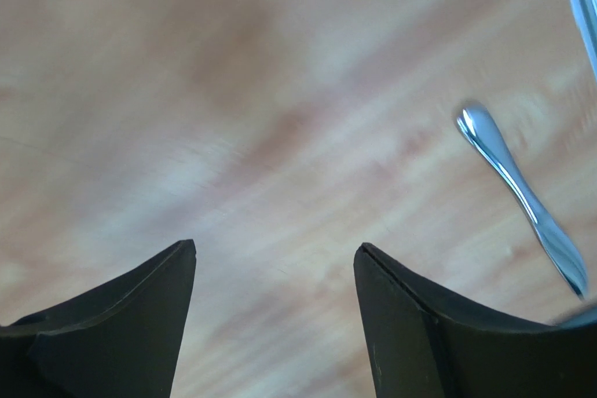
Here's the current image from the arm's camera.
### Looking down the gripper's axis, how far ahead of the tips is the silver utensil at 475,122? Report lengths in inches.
3.7

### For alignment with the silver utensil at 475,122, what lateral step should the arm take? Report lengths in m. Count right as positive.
0.118

